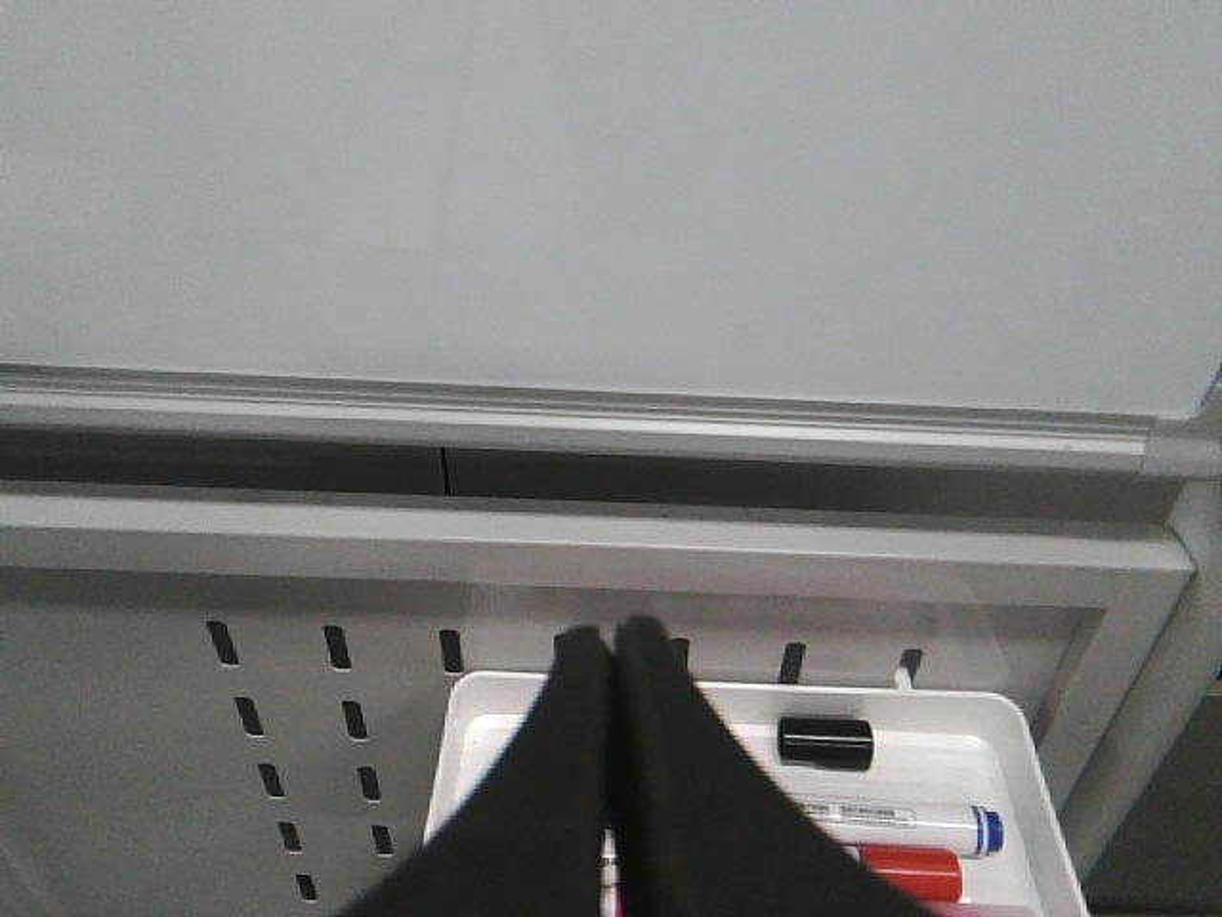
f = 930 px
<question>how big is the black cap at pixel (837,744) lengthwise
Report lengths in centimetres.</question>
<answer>3.3 cm</answer>
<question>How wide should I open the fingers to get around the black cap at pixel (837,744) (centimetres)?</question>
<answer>1.7 cm</answer>
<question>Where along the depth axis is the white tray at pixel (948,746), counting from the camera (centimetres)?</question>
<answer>33.4 cm</answer>
